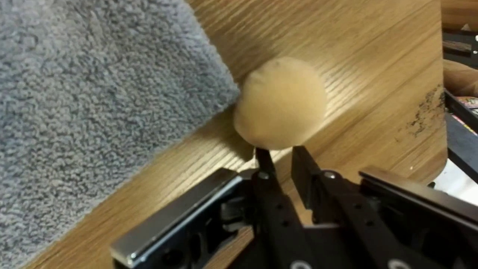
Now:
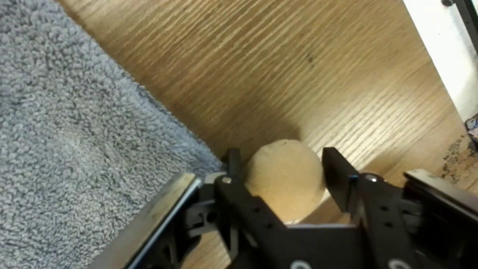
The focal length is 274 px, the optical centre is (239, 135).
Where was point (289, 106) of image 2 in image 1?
[302, 16]
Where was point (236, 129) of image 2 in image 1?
[242, 33]
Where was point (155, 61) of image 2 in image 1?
out of view
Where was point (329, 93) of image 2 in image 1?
[344, 11]
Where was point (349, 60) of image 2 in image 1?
out of view
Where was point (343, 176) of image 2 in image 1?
on the gripper
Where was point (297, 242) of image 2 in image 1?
on the gripper
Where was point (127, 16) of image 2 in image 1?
out of view
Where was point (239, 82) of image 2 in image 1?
out of view
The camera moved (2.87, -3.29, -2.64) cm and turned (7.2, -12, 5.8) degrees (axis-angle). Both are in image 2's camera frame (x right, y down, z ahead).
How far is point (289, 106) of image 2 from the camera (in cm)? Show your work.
Match in image 1: (302, 16)
Lens distortion: small
Corrected for the turn = (302, 16) rotated by (-7.2, 12, -5.8) degrees = (350, 40)
Disparity in y = 40 - 106 = -66 px
Pixels from centre = 40 - 135 = -95 px
Depth = (focal length * move down - pixels from centre * move ahead) / disparity = (274 * (-3.29) - (-95) * (-2.64)) / (-66) = (-901.46 - 250.8) / (-66) = -1152.26 / (-66) = 17.5 cm
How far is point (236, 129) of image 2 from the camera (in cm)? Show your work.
Match in image 1: (242, 33)
Lens distortion: small
Corrected for the turn = (242, 33) rotated by (-7.2, 12, -5.8) degrees = (291, 66)
Disparity in y = 66 - 129 = -63 px
Pixels from centre = 66 - 135 = -69 px
Depth = (focal length * move down - pixels from centre * move ahead) / disparity = (274 * (-3.29) - (-69) * (-2.64)) / (-63) = (-901.46 - 182.16) / (-63) = -1083.62 / (-63) = 17.2 cm
